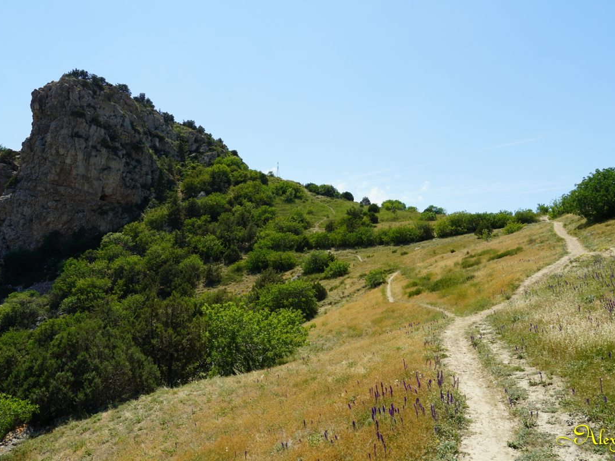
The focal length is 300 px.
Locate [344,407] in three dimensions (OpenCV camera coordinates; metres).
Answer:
(1.03, 5.00, 8.55)

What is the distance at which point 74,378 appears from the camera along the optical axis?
15307mm

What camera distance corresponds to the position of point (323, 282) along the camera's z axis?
47.1 metres

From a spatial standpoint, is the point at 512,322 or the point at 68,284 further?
the point at 68,284

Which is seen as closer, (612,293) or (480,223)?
(612,293)

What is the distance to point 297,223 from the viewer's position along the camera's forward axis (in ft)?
252

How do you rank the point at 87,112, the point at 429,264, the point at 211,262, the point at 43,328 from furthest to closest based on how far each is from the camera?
the point at 87,112 → the point at 211,262 → the point at 429,264 → the point at 43,328

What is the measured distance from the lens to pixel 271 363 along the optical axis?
62.3 feet

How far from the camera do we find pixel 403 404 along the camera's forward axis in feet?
24.9

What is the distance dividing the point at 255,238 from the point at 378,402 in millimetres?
64591

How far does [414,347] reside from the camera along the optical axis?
40.8ft

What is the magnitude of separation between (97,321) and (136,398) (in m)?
7.43

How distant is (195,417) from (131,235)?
70939 mm

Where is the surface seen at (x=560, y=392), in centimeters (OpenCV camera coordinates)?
(583, 375, 707)

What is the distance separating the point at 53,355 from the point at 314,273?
39050 millimetres

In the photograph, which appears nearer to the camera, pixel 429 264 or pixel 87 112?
pixel 429 264

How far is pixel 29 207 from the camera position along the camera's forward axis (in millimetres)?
69539

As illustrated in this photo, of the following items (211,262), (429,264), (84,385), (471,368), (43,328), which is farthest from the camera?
(211,262)

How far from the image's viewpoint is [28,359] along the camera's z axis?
15.9 meters

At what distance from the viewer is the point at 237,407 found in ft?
38.6

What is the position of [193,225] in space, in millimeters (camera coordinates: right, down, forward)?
(-28041, -1271, 74100)

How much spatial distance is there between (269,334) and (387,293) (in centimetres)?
1633

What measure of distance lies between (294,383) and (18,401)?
1254 cm
